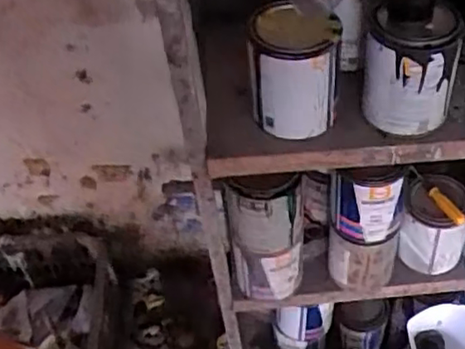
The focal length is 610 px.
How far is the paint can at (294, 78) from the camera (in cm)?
74.9
